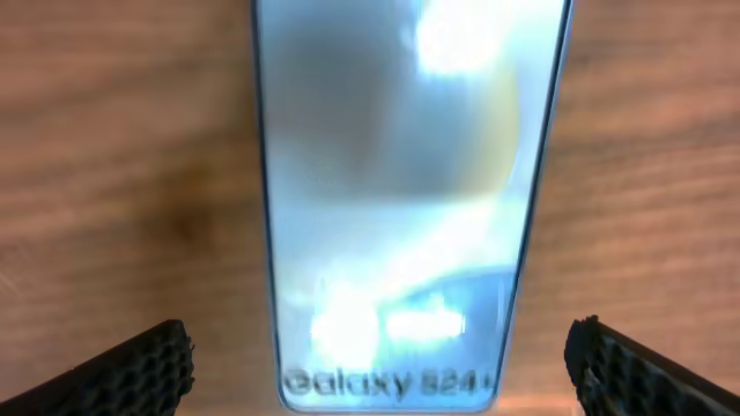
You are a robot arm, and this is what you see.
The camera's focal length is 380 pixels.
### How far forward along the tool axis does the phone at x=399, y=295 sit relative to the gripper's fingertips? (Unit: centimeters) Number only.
1.6

